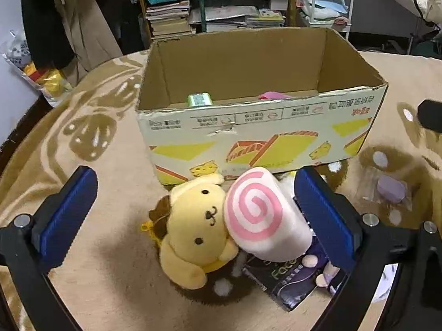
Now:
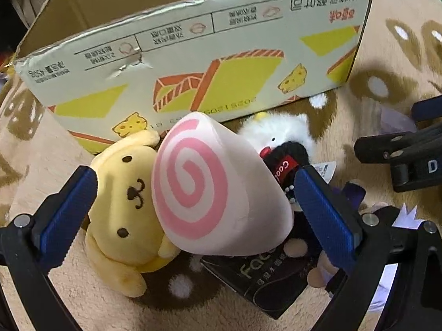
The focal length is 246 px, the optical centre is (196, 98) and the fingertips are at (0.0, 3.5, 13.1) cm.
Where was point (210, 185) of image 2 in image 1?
[271, 211]
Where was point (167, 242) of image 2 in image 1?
[228, 249]
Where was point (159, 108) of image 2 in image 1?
[229, 160]
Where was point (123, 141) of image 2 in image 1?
[199, 179]
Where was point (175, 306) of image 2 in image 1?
[215, 302]
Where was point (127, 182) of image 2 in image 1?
[205, 207]
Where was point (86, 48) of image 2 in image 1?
[200, 116]
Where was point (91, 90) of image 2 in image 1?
[189, 142]
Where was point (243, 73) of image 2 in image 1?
[289, 144]
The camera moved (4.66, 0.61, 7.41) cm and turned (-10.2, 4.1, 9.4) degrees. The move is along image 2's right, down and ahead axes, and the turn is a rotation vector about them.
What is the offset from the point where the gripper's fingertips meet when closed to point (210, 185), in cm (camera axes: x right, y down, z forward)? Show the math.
In image 1: (271, 211)
Lens distortion: too large to triangulate
Depth by eye ≈ 10.0 cm
Right of the camera ≈ 0.6 cm
Down from the camera ≈ 3.7 cm
From the fingertips = (right, down, depth) - fingertips = (0.6, 3.7, 10.0) - (0.0, 3.5, 13.1) = (0.6, 0.2, -3.1) cm
Between the fingers? maybe
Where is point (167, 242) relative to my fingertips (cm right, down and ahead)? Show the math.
In image 1: (228, 249)
Lens distortion: too large to triangulate
Depth by eye ≈ 12.2 cm
Right of the camera ≈ -1.7 cm
Down from the camera ≈ 8.2 cm
From the fingertips = (right, down, depth) - fingertips = (-1.7, 8.2, 12.2) - (0.0, 3.5, 13.1) = (-1.7, 4.7, -0.9) cm
Between the fingers? no
